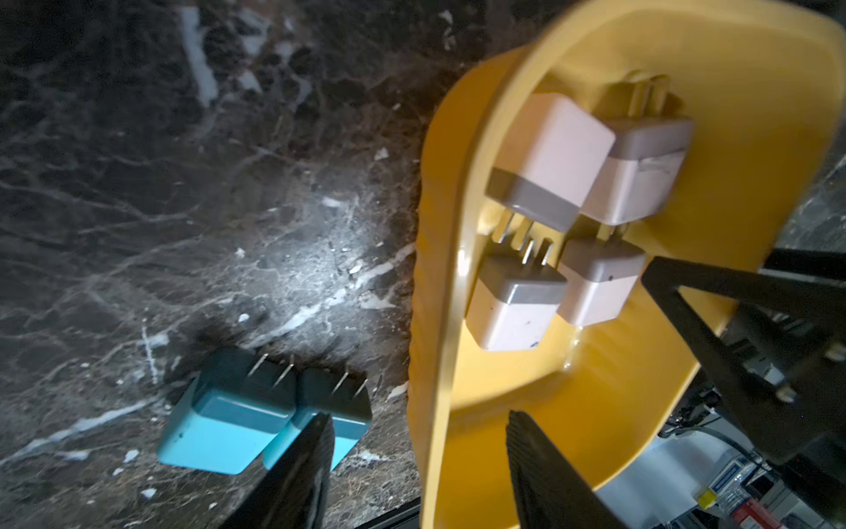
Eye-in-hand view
Along the approach axis only, how far from the fingertips to the light blue plugs located at <224, 421>? (Unit: inches) Digits only.
Answer:
0.8
For alignment with the light blue plugs located at <224, 421>, is a rightward move of the end effector required? Answer yes or no.
Answer:
No
